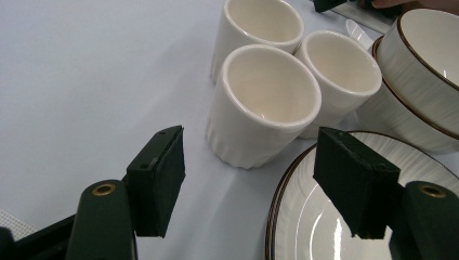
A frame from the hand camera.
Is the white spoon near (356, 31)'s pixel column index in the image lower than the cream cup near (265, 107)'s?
no

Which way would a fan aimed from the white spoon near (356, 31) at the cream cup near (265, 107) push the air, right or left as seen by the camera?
left

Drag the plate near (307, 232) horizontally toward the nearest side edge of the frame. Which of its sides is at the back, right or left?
left

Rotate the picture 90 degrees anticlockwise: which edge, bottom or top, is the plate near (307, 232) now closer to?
top

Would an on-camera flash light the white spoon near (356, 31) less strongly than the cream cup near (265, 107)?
yes

